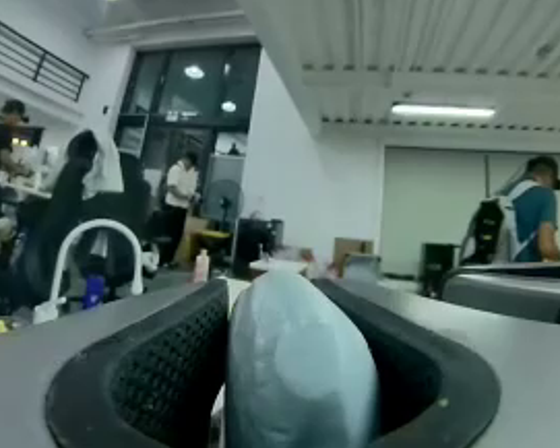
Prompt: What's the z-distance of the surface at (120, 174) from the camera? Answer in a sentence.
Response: The depth of the surface at (120, 174) is 1.4 meters.

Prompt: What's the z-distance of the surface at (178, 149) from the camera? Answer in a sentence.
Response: The depth of the surface at (178, 149) is 5.9 meters.

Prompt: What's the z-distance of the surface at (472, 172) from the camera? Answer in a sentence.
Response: The depth of the surface at (472, 172) is 4.6 meters.

